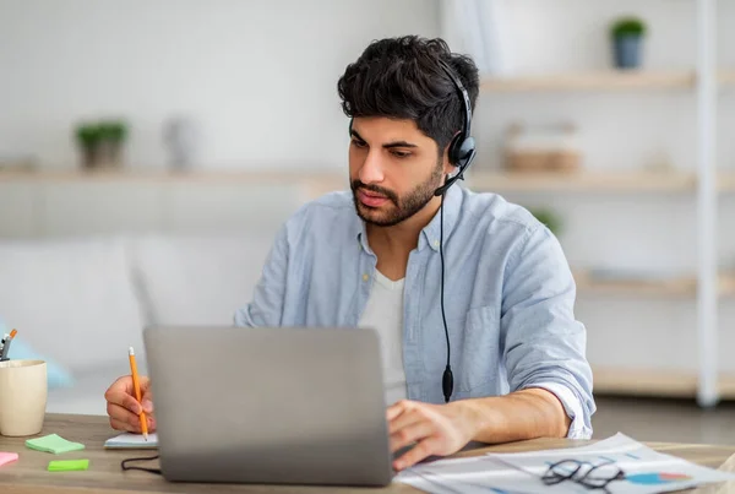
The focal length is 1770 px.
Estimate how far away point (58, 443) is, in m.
2.920
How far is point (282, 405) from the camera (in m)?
2.589
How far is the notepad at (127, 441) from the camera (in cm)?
291.8
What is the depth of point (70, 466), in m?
2.771
